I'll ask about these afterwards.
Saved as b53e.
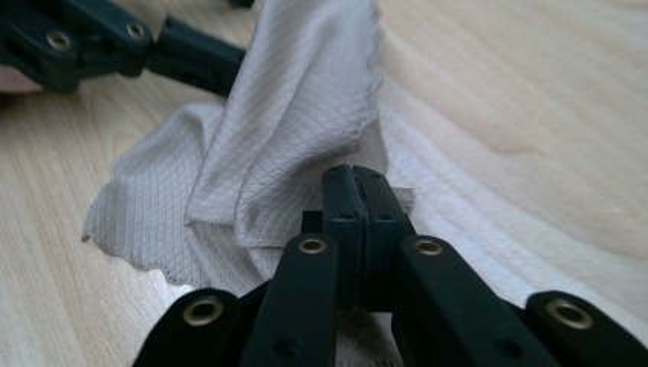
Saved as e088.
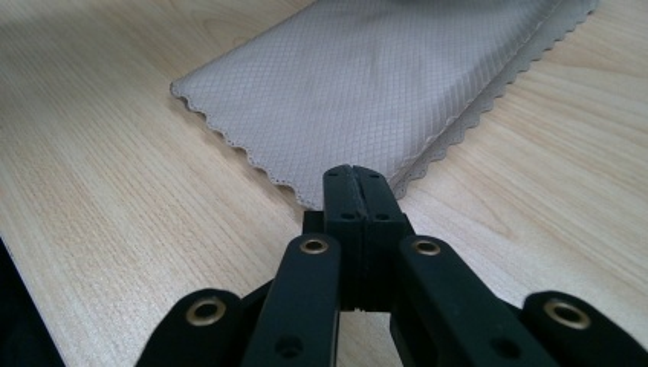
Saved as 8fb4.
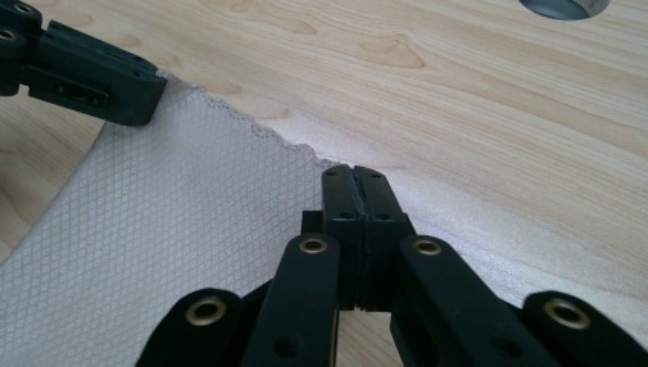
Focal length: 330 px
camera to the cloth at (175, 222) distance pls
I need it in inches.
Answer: 5 inches.
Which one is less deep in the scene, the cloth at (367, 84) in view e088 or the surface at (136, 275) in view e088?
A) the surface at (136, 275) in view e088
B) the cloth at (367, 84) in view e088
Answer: A)
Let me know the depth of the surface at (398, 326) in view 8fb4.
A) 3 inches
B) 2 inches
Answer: A)
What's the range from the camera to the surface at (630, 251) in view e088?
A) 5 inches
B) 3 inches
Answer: A)
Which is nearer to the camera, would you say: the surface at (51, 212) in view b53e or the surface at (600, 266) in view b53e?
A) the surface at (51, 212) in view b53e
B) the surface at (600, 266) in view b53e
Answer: B)
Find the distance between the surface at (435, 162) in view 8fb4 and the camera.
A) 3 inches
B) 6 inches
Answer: B)
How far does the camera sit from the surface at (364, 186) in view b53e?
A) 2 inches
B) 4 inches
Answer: B)
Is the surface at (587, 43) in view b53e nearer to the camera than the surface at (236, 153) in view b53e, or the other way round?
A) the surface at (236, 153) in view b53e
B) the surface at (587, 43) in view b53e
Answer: A)
